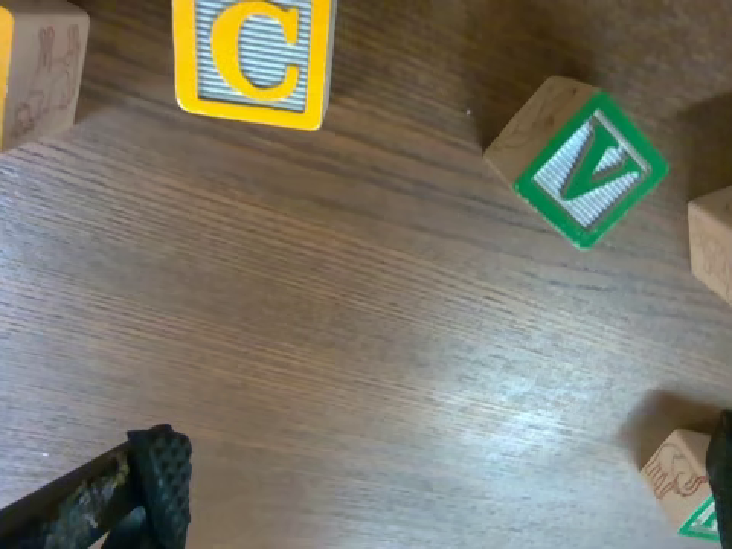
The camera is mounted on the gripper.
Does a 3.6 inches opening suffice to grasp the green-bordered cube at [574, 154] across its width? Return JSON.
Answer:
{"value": true}
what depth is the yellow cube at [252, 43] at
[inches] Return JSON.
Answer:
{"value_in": 4}
